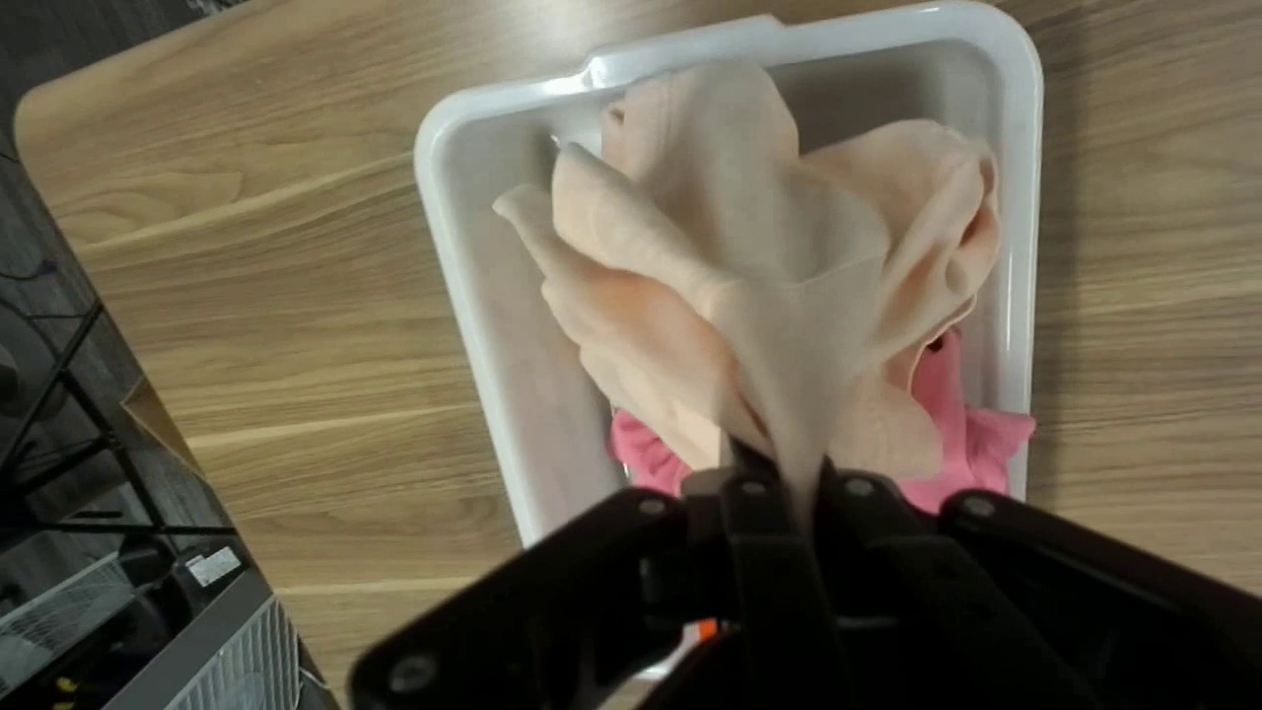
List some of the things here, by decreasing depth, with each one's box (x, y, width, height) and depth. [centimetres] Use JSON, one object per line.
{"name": "white wire basket", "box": [0, 553, 134, 145], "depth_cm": 207.3}
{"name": "white wire basket", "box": [167, 597, 134, 113], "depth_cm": 186.3}
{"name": "white plastic bin", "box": [415, 2, 628, 542], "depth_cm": 28.4}

